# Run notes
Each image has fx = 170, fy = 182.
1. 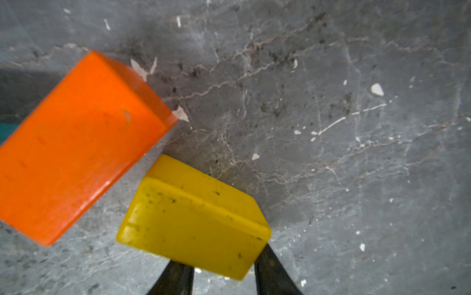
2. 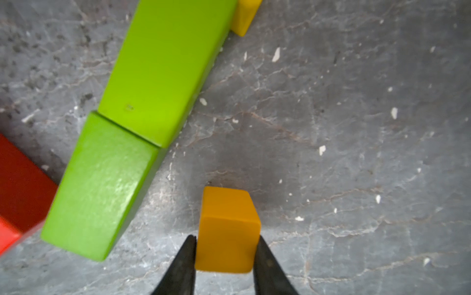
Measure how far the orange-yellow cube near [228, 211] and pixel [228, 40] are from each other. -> roughly 8.3 cm
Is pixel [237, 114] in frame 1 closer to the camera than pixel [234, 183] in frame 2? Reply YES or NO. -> YES
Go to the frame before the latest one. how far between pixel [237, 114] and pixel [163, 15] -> roughly 5.1 cm
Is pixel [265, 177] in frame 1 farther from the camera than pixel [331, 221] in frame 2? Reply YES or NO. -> NO
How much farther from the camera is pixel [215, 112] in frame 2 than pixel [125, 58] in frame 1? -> 2.4 cm
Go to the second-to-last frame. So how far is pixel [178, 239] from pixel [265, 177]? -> roughly 5.5 cm
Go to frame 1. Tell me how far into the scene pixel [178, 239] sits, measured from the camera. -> roughly 6.5 cm
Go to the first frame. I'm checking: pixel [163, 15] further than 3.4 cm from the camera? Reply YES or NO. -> YES
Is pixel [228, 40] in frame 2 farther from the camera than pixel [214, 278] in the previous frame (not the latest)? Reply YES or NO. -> NO
